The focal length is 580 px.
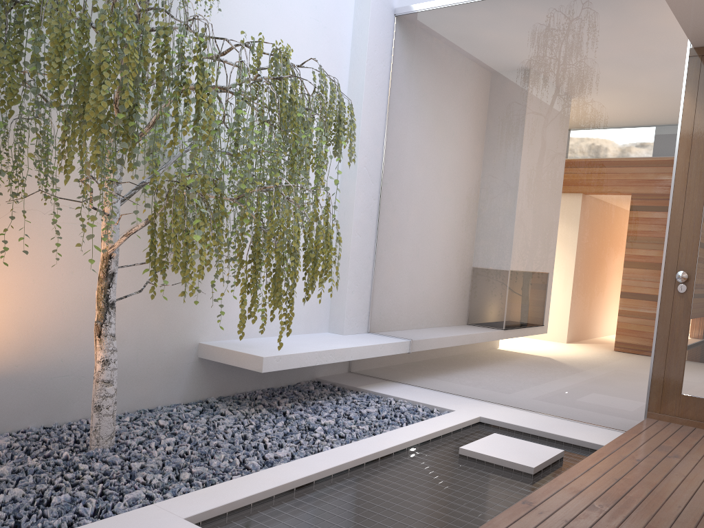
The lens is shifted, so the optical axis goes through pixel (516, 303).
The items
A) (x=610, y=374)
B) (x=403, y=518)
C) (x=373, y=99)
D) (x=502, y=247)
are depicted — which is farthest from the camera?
(x=373, y=99)

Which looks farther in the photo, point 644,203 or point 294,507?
point 644,203

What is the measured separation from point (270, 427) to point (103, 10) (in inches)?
95.6

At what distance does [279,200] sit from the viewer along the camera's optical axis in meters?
2.70

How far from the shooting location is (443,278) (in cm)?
478

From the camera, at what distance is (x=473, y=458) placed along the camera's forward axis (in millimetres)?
3368

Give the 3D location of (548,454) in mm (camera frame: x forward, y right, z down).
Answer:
(3426, 216, 895)

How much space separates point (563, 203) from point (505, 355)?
4.05 ft

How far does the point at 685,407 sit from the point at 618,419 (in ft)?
1.56

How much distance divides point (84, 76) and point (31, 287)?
5.57ft

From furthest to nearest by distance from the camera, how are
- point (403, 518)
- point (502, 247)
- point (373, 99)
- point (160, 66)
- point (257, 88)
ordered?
1. point (373, 99)
2. point (502, 247)
3. point (257, 88)
4. point (403, 518)
5. point (160, 66)

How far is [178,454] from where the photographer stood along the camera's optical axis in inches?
119

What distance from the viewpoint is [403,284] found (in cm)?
499

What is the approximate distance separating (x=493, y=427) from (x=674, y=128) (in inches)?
92.9

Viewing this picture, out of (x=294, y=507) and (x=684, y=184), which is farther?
(x=684, y=184)

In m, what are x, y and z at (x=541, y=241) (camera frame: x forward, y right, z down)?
(4.33, 0.19, -0.46)

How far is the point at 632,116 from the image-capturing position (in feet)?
13.1

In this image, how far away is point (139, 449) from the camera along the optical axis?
3050mm

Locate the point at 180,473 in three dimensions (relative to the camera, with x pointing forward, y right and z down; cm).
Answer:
(283, -162, 83)

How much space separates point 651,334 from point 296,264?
2342mm

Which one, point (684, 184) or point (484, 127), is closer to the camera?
point (684, 184)

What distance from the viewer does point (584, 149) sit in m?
4.16

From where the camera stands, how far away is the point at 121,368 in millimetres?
3591
